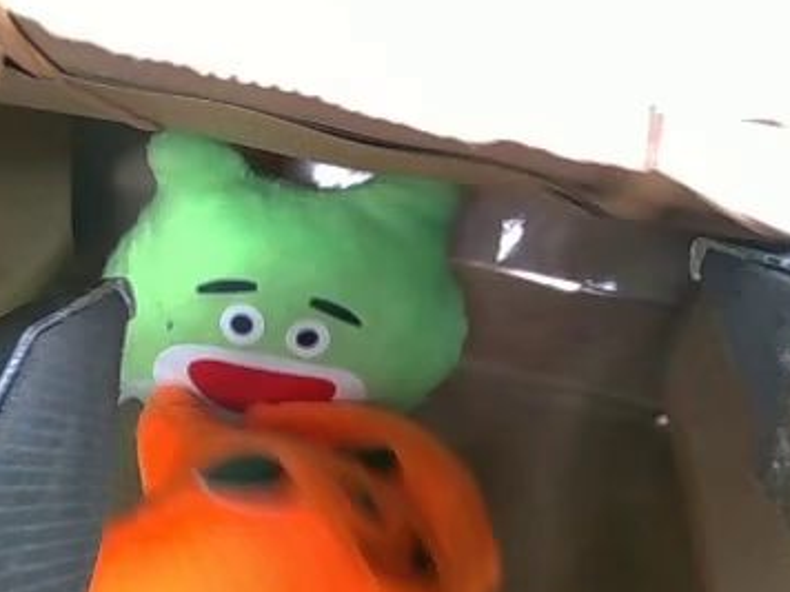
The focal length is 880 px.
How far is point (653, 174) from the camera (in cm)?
9.1
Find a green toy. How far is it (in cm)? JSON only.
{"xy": [289, 298], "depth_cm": 20.1}
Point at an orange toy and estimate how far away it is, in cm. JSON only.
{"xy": [296, 564], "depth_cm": 14.1}
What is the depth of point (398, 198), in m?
0.214
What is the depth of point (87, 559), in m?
0.088
